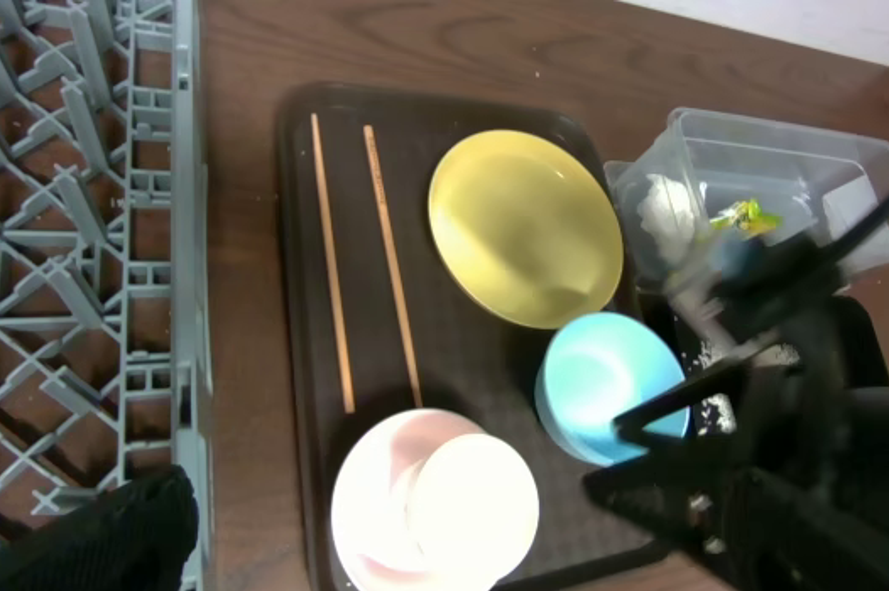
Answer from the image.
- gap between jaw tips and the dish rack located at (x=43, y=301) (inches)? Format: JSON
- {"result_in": 13.2}
